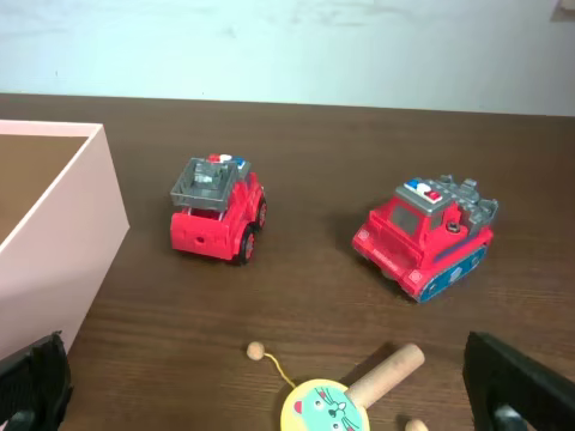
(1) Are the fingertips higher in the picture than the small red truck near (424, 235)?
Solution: nope
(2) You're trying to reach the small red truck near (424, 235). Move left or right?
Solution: right
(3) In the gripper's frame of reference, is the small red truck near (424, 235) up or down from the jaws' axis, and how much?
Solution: down by 2.1 in
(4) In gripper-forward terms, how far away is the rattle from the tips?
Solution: 3.3 in
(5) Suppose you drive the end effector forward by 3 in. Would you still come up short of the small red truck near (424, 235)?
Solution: yep
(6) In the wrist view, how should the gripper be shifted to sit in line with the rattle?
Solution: right by 1.5 in, down by 4.8 in
